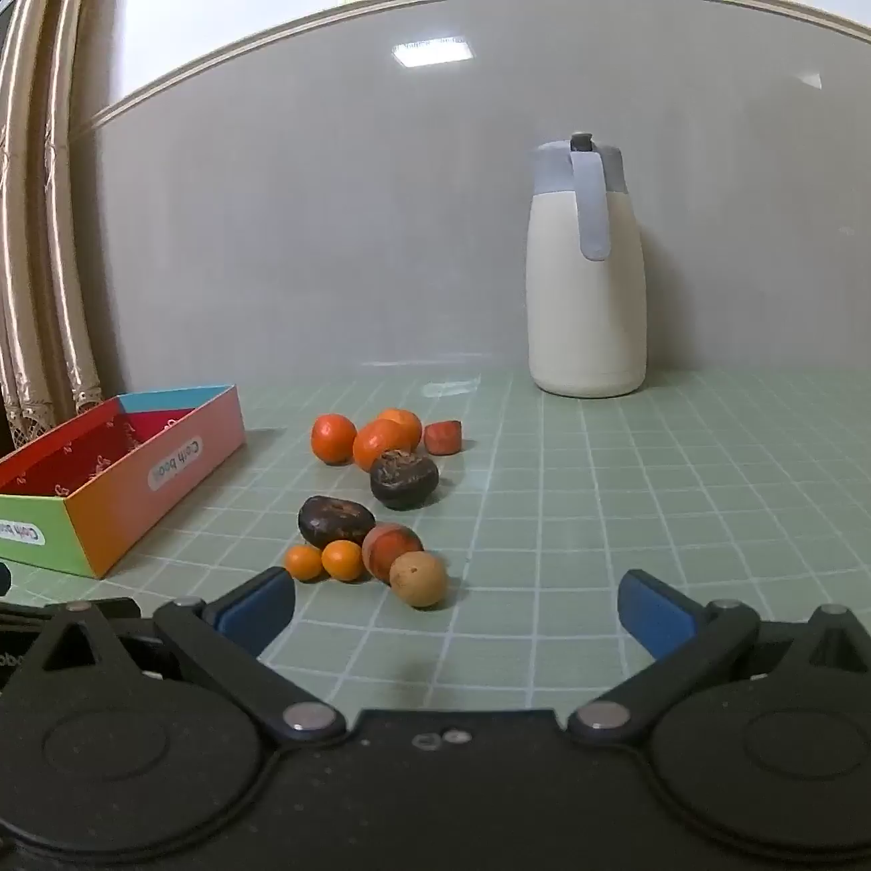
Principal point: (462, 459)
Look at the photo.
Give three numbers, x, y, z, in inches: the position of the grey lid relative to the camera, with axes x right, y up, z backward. (3.7, 10.9, -16.7)
